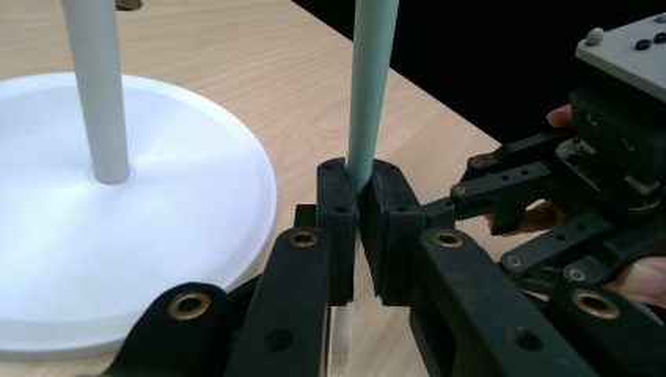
Of the spot at pixel <303, 270> and the spot at pixel <21, 115>, the one sitting further away is the spot at pixel <21, 115>.
Between the spot at pixel <222, 214> and the spot at pixel <636, 32>, the distance is 9.3 inches.
The distance between the lens and the spot at pixel <222, 214> is 8.7 inches.
The camera sees the spot at pixel <154, 146> at a depth of 9.3 inches.
The spot at pixel <154, 146> and the spot at pixel <63, 325> sit about 4.9 inches from each other.
The range from the camera to the spot at pixel <63, 325> is 6.0 inches.
The spot at pixel <636, 32> has a depth from the camera of 6.0 inches.
